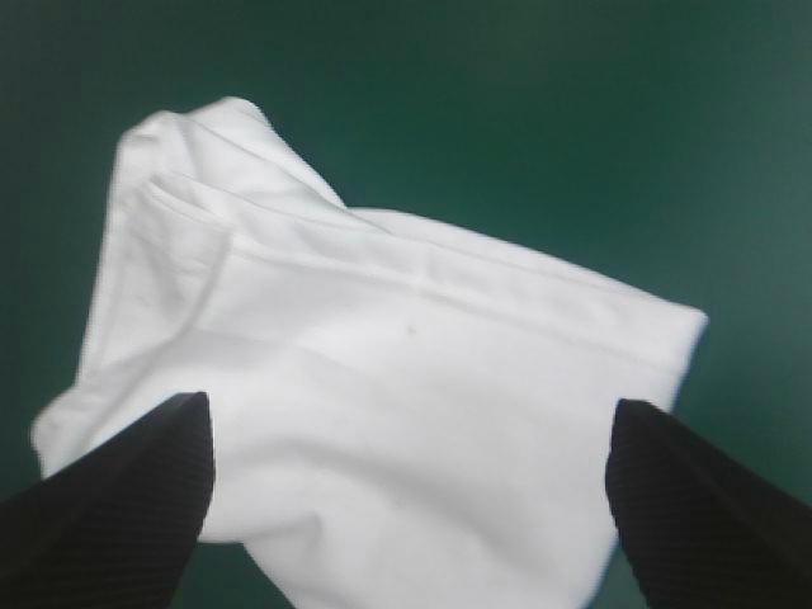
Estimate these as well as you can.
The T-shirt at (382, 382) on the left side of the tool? Yes.
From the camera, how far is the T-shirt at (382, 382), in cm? I'd say 26.5 cm.
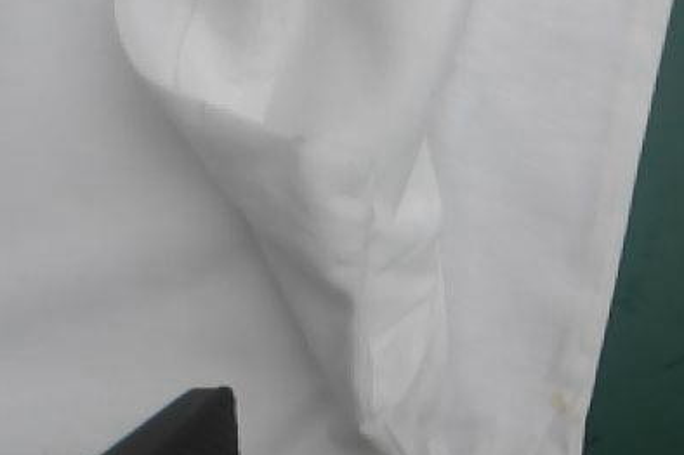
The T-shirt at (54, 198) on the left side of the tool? Yes.
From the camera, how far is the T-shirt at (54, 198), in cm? I'd say 20.1 cm.
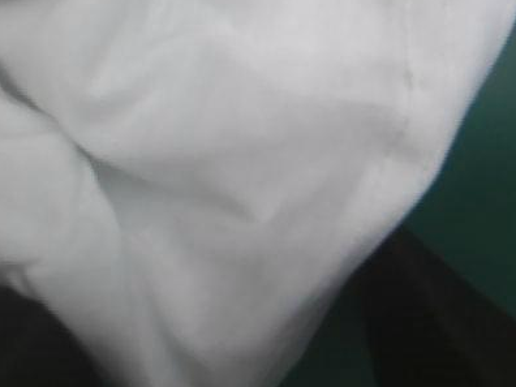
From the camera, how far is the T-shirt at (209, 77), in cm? I'd say 9.5 cm.
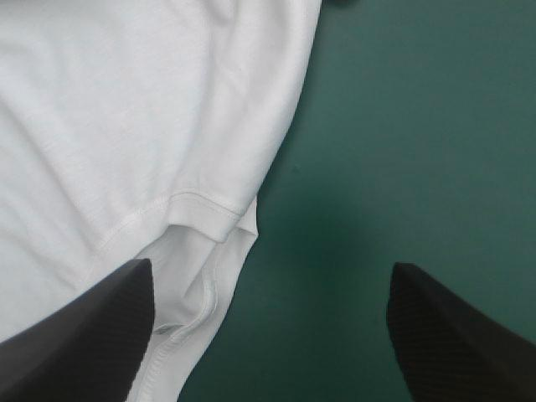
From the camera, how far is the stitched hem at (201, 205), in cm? I'd say 26.4 cm.
